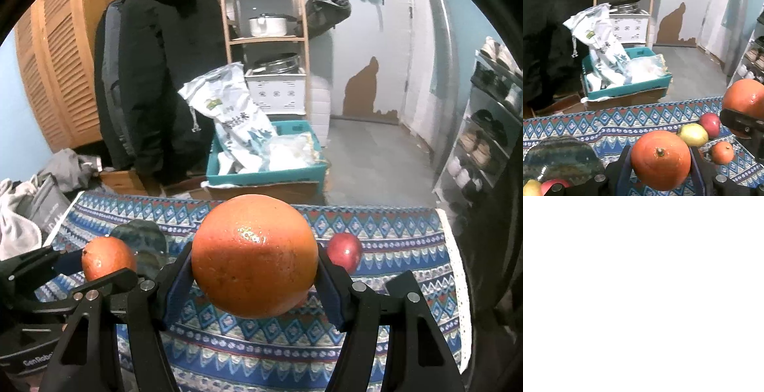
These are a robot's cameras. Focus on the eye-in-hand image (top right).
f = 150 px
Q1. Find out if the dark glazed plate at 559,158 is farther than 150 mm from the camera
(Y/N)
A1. Y.

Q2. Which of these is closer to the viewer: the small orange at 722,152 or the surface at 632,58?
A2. small orange at 722,152

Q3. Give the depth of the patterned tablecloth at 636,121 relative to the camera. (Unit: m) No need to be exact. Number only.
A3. 0.40

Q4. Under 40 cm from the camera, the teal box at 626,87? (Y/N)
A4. N.

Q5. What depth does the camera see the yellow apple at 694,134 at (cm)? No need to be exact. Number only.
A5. 34

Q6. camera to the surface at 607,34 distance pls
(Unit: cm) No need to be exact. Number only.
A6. 60

